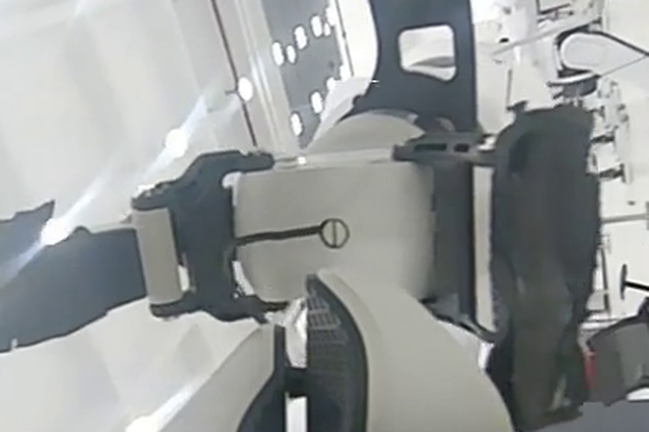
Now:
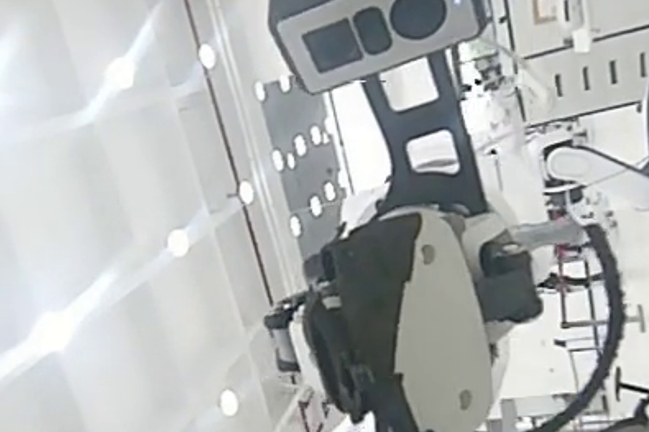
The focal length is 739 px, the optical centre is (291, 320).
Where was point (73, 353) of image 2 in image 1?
hidden
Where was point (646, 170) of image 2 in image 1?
out of view
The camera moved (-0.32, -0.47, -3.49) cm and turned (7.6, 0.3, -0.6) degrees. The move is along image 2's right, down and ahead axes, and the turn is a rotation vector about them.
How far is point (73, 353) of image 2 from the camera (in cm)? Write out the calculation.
Same point in image 1: hidden, so can't triangulate
Estimated depth: about 631.7 cm
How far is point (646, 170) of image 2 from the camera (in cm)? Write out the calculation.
Same point in image 1: out of view, so can't triangulate
Estimated depth: about 309.8 cm
